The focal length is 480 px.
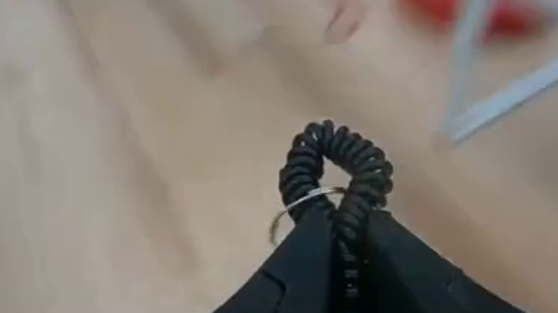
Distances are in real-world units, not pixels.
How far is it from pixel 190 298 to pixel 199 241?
35 mm

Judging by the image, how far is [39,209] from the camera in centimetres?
31.9

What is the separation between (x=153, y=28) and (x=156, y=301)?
0.243m

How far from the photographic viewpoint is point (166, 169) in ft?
1.059

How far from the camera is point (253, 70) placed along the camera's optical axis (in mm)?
367

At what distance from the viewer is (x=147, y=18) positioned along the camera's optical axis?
0.426 m

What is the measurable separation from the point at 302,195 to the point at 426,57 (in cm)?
26.4

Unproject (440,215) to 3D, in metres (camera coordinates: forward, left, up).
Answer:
(0.272, -0.093, -0.034)

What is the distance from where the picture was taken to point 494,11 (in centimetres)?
33.9

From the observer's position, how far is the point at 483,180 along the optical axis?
281 millimetres

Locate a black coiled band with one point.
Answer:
(337, 180)

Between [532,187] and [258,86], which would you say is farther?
[258,86]

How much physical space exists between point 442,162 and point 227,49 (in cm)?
19.2

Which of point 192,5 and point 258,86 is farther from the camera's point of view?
point 192,5

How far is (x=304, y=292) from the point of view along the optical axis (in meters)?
0.068

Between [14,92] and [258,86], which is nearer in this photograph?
[258,86]

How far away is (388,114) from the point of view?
322 millimetres

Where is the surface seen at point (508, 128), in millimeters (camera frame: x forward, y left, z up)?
(299, -147, 18)
